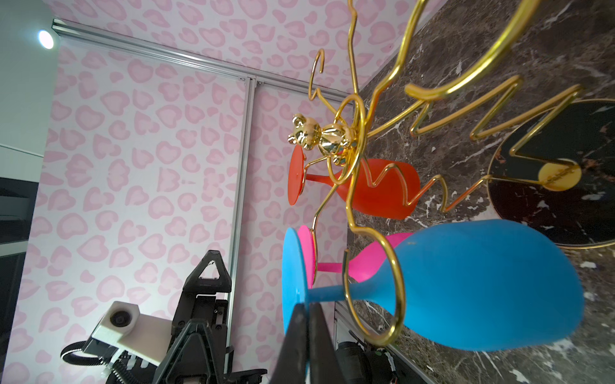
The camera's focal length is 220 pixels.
How far do you reckon the spot at pixel <288, 78> is from the spot at pixel <545, 97> in m? Number only. 0.70
Is it more than 2 meters from the camera to the spot at pixel <273, 117>? True or false? False
Which one is closer up, the spot at pixel <545, 97> or the spot at pixel <181, 200>? spot at pixel <545, 97>
